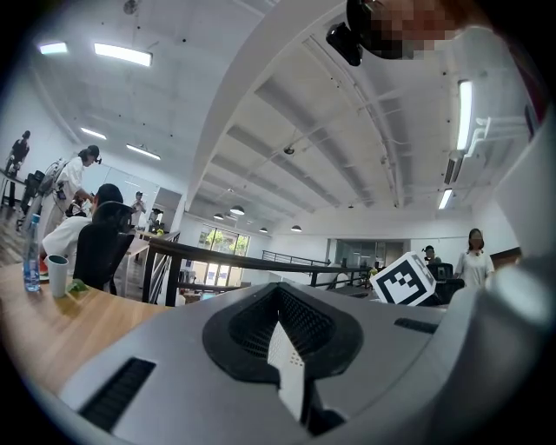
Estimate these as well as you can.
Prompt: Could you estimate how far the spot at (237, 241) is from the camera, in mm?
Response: Around 6736 mm.

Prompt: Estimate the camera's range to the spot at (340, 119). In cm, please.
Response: The camera is 202.8 cm from the spot at (340, 119).

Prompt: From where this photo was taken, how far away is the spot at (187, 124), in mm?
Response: Approximately 2626 mm.

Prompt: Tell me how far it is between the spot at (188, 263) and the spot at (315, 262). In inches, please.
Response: 275.0 in or so.

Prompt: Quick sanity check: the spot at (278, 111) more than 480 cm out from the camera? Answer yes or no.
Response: no

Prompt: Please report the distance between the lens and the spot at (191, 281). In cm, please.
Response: It's 647.4 cm away.

